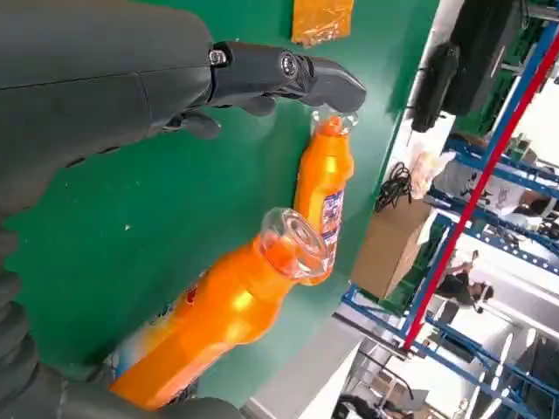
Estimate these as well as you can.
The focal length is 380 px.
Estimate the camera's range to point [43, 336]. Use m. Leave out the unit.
0.30
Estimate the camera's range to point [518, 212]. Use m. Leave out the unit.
2.25
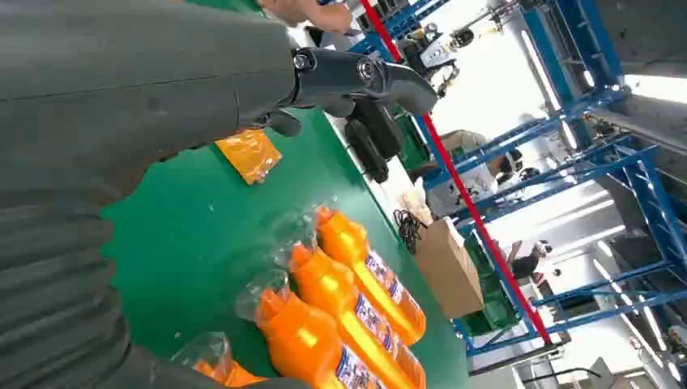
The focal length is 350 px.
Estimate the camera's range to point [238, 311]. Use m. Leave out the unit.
0.32
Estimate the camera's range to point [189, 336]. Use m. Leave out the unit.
0.28
